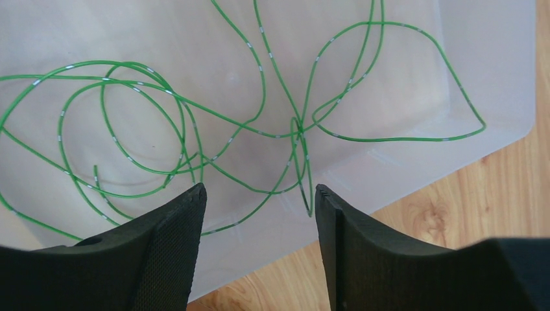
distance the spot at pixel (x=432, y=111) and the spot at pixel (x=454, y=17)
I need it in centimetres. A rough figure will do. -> 6 centimetres
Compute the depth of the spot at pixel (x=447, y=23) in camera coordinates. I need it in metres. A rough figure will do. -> 0.18 metres
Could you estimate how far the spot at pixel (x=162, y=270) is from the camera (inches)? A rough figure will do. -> 4 inches
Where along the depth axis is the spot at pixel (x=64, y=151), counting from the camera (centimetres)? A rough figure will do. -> 15 centimetres
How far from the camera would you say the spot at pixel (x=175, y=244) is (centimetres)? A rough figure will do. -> 10 centimetres
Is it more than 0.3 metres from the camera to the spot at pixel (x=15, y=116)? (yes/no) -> No
